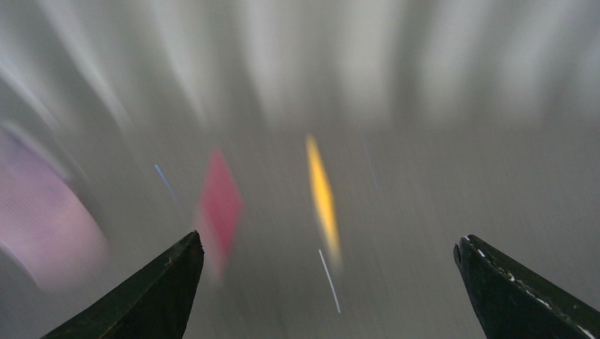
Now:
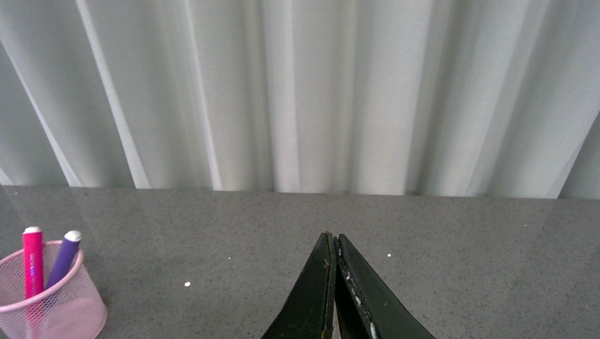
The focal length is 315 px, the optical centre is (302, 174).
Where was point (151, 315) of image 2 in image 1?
hidden
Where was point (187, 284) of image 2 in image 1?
hidden
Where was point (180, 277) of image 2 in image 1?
hidden
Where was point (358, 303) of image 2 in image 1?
on the gripper
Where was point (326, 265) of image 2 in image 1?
on the gripper
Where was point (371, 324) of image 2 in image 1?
on the gripper
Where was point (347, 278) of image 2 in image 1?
on the gripper
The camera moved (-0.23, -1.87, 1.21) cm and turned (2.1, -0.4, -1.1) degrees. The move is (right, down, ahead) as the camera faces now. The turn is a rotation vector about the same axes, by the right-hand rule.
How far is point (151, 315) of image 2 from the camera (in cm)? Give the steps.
Match in image 1: hidden, so can't triangulate
Depth ≈ 37.3 cm
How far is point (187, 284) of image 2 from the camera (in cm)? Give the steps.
Match in image 1: hidden, so can't triangulate
Depth ≈ 41.2 cm
